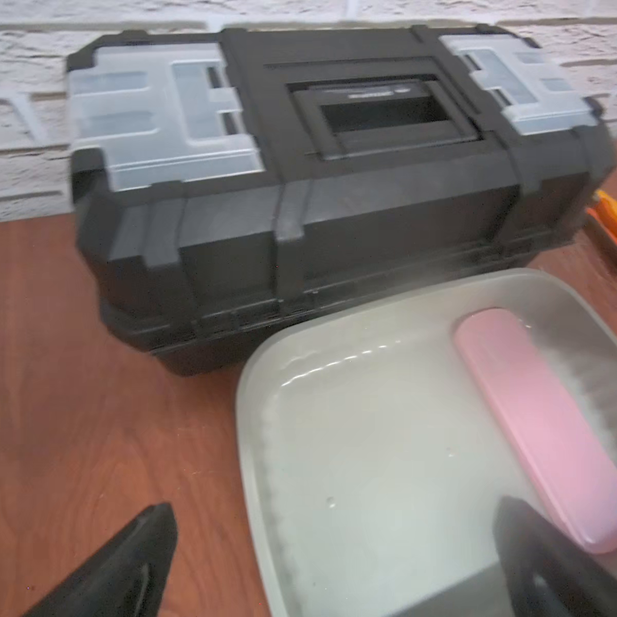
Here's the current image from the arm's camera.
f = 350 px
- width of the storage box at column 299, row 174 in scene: 21.1 cm.
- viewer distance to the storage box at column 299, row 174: 20.2 cm.
